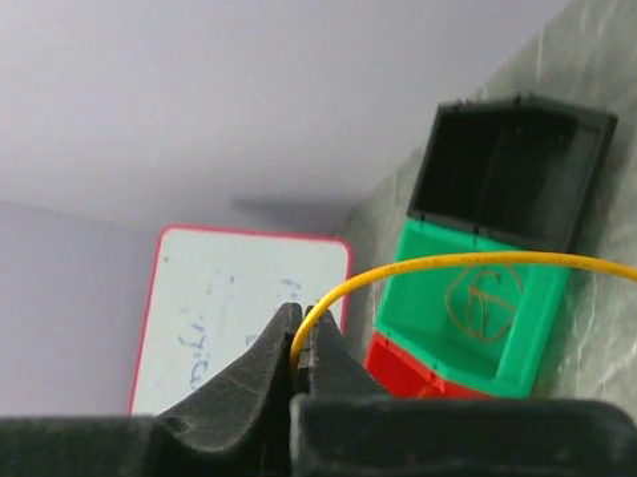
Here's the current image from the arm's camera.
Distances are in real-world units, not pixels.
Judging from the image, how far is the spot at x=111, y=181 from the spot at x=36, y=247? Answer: Around 17.4 cm.
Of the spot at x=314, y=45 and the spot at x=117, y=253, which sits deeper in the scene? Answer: The spot at x=117, y=253, I'd say.
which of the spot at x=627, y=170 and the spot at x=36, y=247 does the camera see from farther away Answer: I think the spot at x=36, y=247.
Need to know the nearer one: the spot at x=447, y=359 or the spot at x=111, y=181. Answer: Pretty sure it's the spot at x=447, y=359.
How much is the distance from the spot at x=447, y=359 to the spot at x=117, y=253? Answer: Close to 66.0 cm.
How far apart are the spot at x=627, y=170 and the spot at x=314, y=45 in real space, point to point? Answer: Looks like 34.7 cm.
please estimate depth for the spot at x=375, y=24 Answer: The depth is 60.5 cm.
